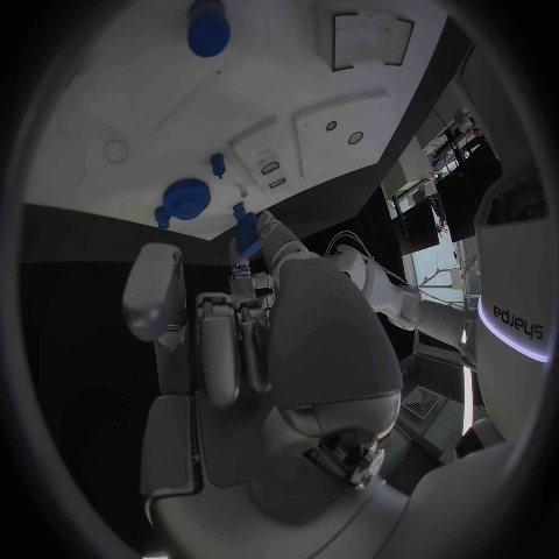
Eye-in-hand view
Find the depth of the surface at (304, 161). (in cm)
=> Roughly 18.9 cm
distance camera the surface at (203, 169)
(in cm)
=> Roughly 14.9 cm
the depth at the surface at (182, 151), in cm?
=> Roughly 11.5 cm
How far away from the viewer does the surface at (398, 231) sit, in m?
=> Roughly 1.174 m
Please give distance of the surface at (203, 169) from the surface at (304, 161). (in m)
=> Roughly 0.131 m
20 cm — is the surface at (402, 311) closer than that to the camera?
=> No
